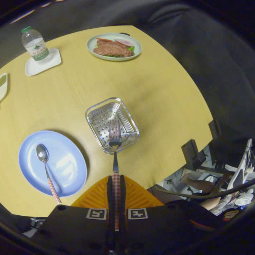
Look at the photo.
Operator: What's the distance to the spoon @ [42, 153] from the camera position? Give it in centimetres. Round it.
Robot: That's 24 cm.
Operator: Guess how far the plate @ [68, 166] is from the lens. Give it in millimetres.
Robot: It's roughly 264 mm from the lens.
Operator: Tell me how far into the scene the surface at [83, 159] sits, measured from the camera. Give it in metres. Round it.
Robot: Looks like 0.25 m.
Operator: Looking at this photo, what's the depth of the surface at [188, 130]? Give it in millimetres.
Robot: 367 mm.
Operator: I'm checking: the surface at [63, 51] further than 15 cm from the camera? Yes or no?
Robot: yes
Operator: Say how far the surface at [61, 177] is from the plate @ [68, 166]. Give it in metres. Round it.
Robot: roughly 0.05 m
